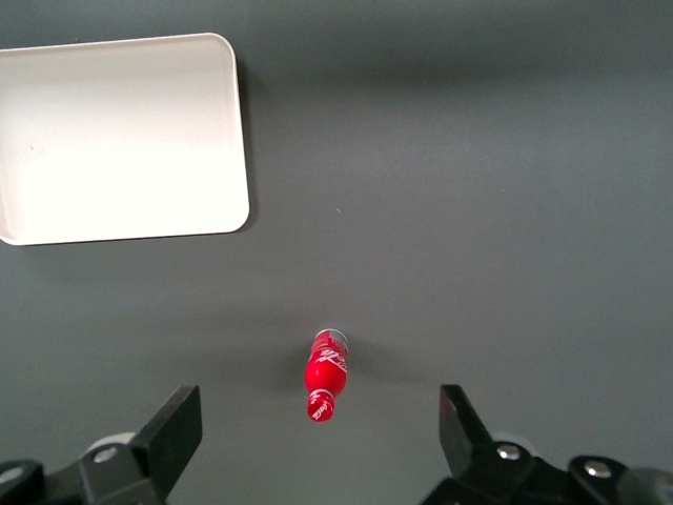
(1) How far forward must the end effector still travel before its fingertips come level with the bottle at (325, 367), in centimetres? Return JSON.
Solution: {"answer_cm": 31.3}
